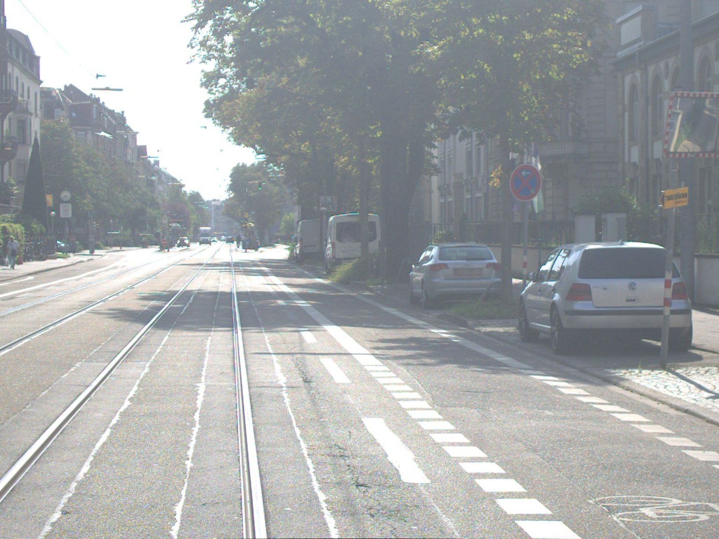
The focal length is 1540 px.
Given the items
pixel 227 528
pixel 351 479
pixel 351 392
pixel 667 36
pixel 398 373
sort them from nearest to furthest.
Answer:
pixel 227 528 → pixel 351 479 → pixel 351 392 → pixel 398 373 → pixel 667 36

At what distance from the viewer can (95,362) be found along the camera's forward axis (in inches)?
693

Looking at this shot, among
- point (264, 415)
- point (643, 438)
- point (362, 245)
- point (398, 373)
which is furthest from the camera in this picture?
point (362, 245)

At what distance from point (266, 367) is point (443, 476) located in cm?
744

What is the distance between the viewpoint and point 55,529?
24.5ft

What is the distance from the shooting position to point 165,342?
20567 mm

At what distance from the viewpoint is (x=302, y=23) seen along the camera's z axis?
48.9 m

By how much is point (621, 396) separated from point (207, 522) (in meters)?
7.53

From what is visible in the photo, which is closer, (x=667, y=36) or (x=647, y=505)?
(x=647, y=505)

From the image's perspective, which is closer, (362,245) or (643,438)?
(643,438)

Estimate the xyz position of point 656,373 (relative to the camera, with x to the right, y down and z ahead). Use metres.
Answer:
(3.27, 1.13, 16.98)

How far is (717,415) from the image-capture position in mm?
13310

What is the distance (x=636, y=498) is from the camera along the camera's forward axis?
8.94m

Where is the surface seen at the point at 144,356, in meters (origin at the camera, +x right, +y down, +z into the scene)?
(-2.55, 1.03, 18.28)

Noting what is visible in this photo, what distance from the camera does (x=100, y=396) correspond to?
14.2 m

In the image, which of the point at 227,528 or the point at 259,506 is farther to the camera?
the point at 259,506

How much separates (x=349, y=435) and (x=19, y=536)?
13.7 feet

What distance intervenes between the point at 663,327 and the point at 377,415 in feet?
23.3

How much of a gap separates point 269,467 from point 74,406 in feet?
12.3

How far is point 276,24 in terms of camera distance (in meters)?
46.8

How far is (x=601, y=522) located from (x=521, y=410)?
16.2 ft

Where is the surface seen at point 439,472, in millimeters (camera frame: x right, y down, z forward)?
(514, 1301, 9953)

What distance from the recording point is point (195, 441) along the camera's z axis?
431 inches
